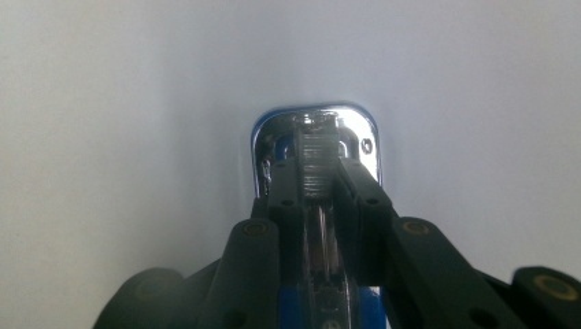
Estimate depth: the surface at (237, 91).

I'd say 145 millimeters.

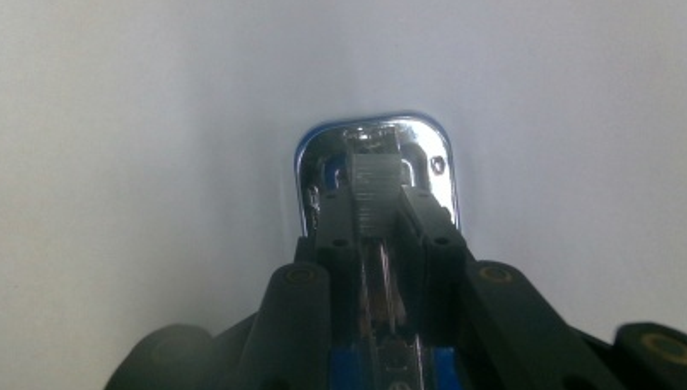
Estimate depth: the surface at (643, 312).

I'd say 142 millimeters.

